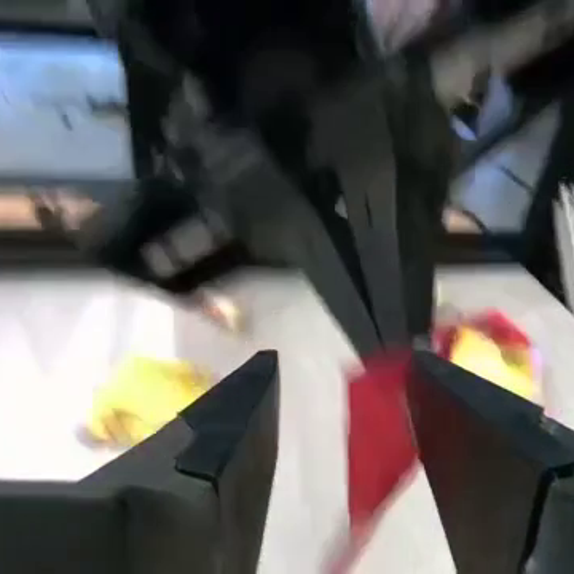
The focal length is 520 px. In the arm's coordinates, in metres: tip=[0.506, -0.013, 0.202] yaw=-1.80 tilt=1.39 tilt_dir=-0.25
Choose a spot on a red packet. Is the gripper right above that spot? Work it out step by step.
Red packet: at (380, 429)
Where the gripper would land: below the picture
Offset right in the picture ≈ 0.010 m
Offset up in the picture ≈ 0.004 m
Picture right, in the arm's axes = (cos(yaw), sin(yaw)) = (cos(-1.80), sin(-1.80)) = (-0.227, -0.974)
Picture up, in the arm's axes = (-sin(yaw), cos(yaw)) = (0.974, -0.227)
Move = offset right * picture right + offset up * picture up = 0.010 * (-0.227, -0.974) + 0.004 * (0.974, -0.227) = (0.002, -0.011) m
Goal = tip + move = (0.506, -0.013) + (0.002, -0.011) = (0.508, -0.024) m
Distance to move = sqrt(0.002^2 + (-0.011)^2) = 0.011 m
Lined up (within 0.02 m)? 0.011 < 0.02, so yes
